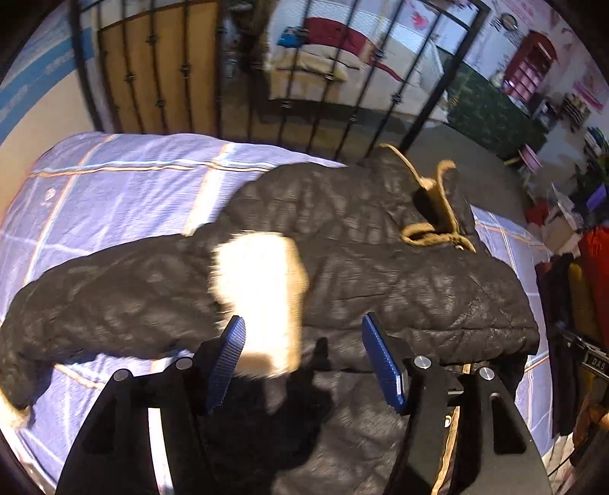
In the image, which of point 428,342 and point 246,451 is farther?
point 428,342

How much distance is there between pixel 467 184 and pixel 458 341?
1.47 metres

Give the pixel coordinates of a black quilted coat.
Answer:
[381,274]

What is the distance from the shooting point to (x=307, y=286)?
0.17m

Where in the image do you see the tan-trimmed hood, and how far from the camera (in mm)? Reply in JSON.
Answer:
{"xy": [430, 217], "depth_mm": 272}

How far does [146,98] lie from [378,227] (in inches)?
32.79

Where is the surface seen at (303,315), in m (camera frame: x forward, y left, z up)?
(0.169, 0.000, -0.043)

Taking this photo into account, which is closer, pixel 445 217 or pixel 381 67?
pixel 445 217

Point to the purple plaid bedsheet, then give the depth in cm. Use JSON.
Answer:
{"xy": [114, 198], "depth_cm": 24.3}

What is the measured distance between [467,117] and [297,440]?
2.38 meters

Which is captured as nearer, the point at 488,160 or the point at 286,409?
the point at 286,409

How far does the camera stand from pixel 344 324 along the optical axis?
168 millimetres

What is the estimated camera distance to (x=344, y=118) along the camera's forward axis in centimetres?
113.4

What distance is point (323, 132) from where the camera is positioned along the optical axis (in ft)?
3.48

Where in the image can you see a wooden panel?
[164,76]

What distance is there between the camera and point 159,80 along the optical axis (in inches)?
18.34

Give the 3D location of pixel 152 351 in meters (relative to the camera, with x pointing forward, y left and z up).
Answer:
(0.148, 0.122, -0.077)

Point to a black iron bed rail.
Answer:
(289, 95)

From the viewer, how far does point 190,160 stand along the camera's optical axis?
0.960ft

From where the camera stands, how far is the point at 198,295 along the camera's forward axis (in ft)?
0.55

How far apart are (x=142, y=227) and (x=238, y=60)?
1.48 meters

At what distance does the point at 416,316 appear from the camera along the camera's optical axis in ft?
0.53
